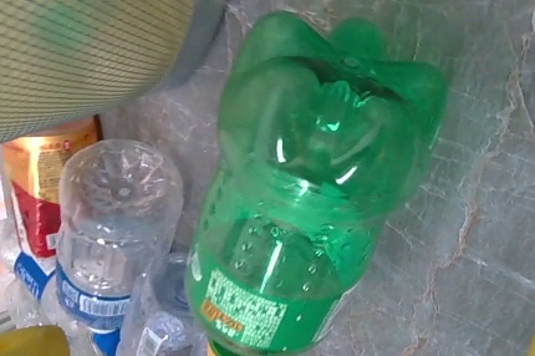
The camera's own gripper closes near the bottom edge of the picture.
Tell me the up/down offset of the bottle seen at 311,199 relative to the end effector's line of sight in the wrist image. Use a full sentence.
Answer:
Seen from the wrist camera, the bottle seen at 311,199 sits off the gripper axis vertically, at 1.4 centimetres up.
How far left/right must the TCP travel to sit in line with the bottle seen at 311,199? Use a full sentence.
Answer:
The side offset from the fingertips to the bottle seen at 311,199 works out to 0.3 centimetres right.
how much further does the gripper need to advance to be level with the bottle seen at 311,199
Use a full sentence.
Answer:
Only counting the approach direction, the bottle seen at 311,199 is forward of the fingertip plane by 3.5 centimetres.
